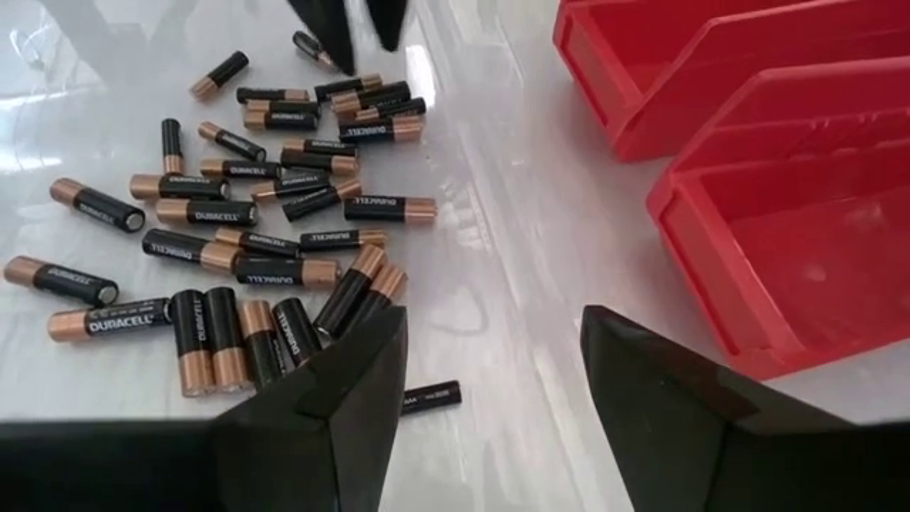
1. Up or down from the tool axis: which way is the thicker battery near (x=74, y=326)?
down
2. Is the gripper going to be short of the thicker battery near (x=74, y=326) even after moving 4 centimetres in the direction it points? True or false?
true
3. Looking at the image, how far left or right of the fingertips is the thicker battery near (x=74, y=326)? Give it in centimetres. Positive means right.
-18.1
